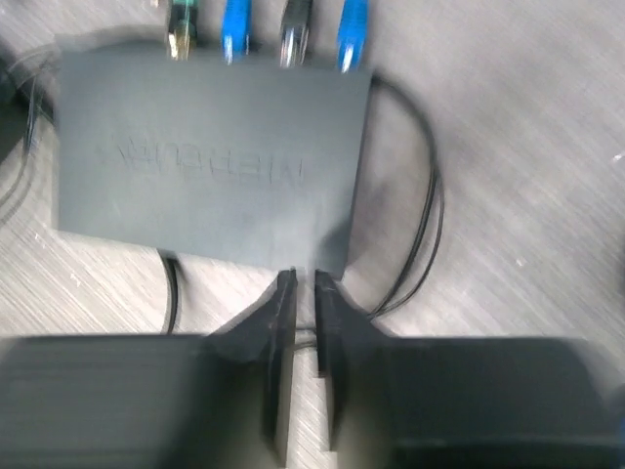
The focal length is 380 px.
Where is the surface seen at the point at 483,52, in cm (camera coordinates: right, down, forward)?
(7.9, -8.4, 17.6)

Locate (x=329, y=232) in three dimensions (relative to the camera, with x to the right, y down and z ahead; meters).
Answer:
(0.007, -0.001, 0.178)

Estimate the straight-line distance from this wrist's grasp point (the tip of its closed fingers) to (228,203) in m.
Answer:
0.06

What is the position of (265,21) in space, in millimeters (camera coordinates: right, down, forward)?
(-25, -108, 193)

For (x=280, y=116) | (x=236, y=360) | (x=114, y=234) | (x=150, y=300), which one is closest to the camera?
(x=236, y=360)

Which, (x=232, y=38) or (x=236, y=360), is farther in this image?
(x=232, y=38)

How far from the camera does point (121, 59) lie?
0.612 ft

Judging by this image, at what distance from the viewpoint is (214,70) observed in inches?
7.07

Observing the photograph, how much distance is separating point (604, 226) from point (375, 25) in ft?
0.47

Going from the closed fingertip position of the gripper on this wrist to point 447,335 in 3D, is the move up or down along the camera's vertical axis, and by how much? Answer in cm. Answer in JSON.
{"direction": "down", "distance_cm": 3.6}

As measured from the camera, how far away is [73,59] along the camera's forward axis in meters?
0.19

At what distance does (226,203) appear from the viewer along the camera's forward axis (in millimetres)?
186

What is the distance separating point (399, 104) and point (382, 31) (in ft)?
0.12

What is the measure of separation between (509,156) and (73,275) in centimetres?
26.4

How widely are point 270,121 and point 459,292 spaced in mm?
128

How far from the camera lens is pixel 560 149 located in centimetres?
17.6

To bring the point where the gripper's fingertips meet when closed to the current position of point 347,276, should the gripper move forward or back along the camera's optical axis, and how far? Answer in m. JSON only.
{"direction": "forward", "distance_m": 0.058}

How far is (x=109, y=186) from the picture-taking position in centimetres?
19.7

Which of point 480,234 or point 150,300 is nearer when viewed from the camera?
point 480,234

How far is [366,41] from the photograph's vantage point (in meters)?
0.18

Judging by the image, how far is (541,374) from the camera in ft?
0.11

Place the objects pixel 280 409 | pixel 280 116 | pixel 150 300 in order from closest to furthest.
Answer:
1. pixel 280 409
2. pixel 280 116
3. pixel 150 300

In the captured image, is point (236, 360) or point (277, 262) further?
point (277, 262)

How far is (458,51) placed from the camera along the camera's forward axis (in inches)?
7.01

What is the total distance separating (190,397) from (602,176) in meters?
0.20

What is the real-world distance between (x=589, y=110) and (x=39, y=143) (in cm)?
30.0

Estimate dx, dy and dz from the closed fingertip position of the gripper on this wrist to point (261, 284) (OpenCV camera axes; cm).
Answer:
(-2.7, 1.1, 6.9)
